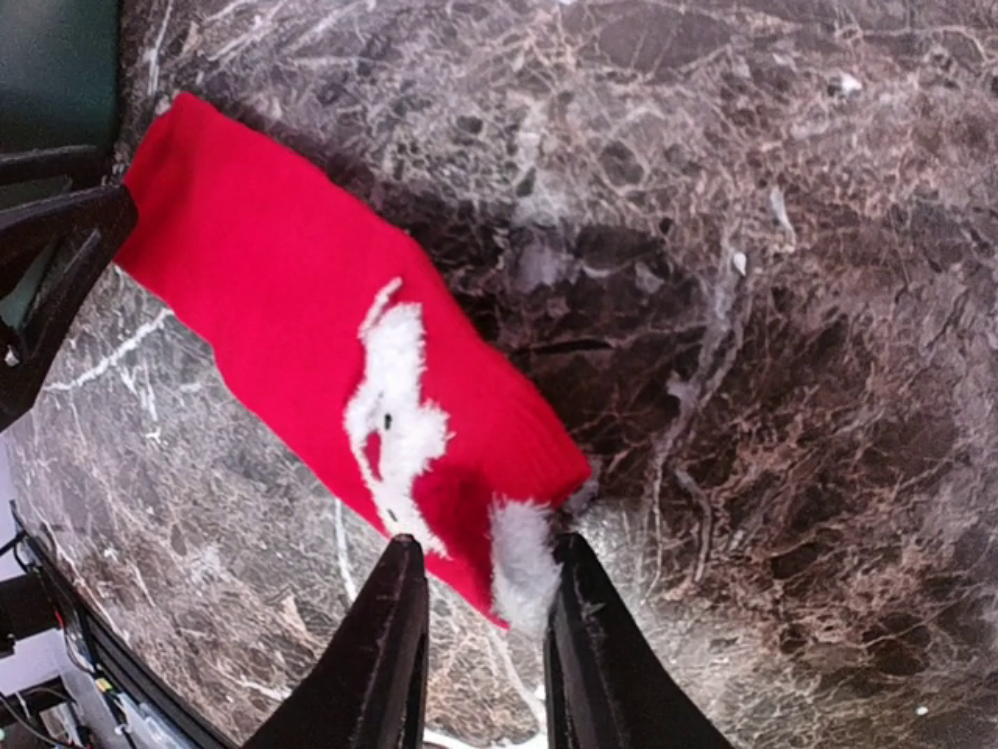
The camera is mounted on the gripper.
fingertips to the red fabric near (268, 261), forward component along the gripper's axis only? Measure in mm. Number only. 92
Identify whether the red fabric near (268, 261) is left or right of the gripper in the image. left
